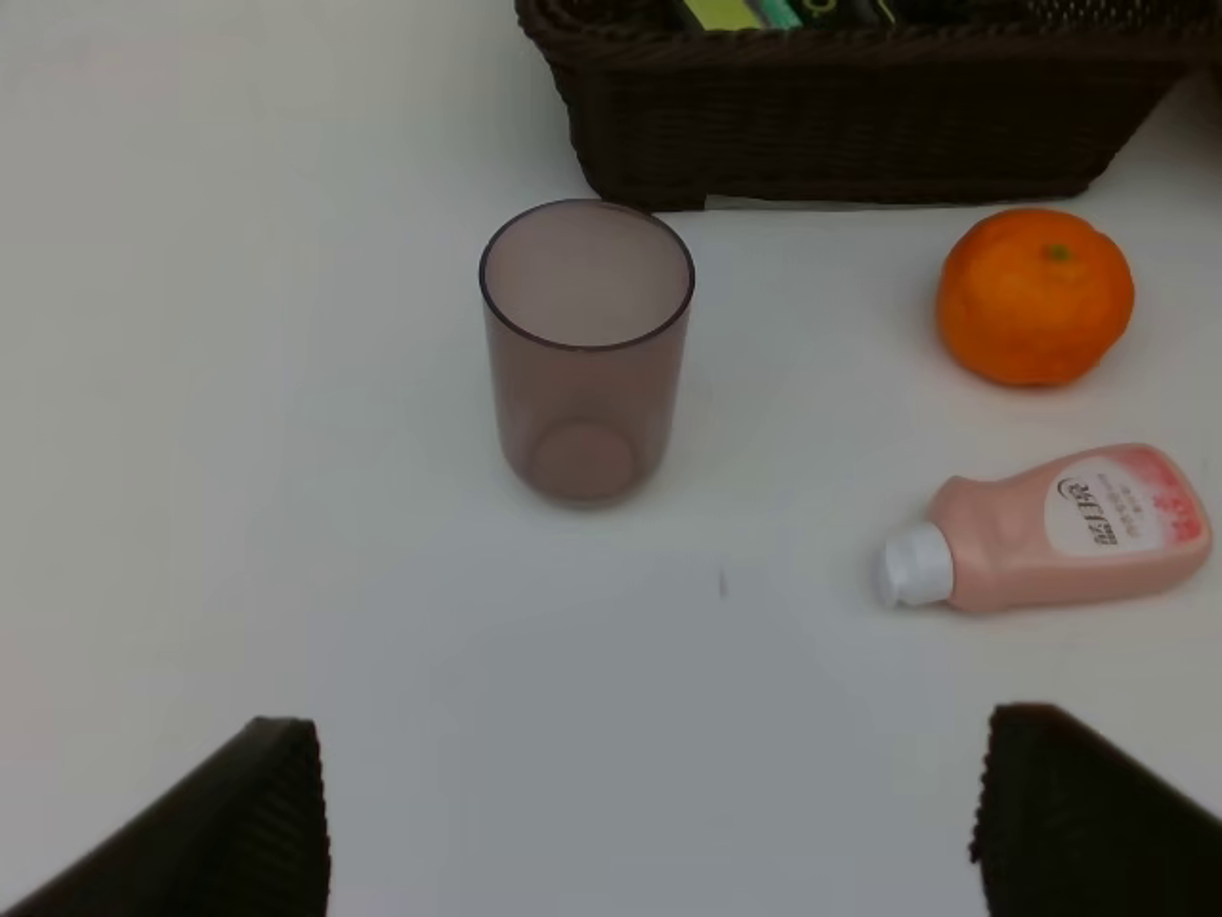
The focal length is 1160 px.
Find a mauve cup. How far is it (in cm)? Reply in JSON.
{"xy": [585, 348], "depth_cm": 35.5}
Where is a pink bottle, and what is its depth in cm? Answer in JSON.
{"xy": [1060, 551], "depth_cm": 39.9}
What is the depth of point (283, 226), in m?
0.531
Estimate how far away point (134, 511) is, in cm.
44.1
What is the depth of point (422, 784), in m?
0.380
